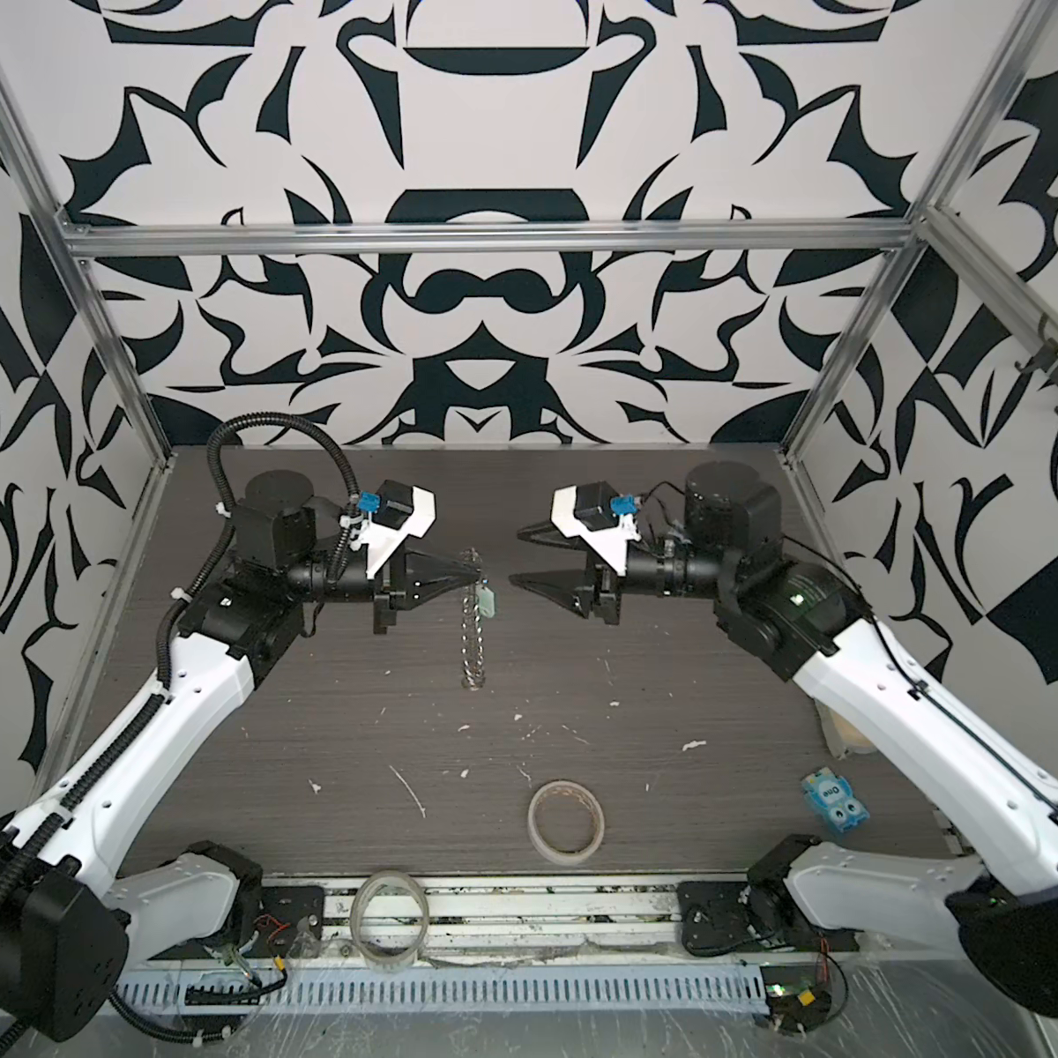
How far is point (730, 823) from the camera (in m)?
0.827
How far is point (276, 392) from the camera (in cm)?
117.2
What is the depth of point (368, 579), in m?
0.605
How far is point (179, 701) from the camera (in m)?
0.485
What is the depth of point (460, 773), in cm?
86.5
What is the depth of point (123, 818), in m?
0.442
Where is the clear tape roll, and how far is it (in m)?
(357, 902), 0.727 m
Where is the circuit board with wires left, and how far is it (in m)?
(288, 920), 0.736 m
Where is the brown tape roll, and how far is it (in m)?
(542, 847), 0.792 m
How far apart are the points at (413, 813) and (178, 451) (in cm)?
79.0
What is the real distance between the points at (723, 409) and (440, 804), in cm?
84.1
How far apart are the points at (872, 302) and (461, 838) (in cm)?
97.5
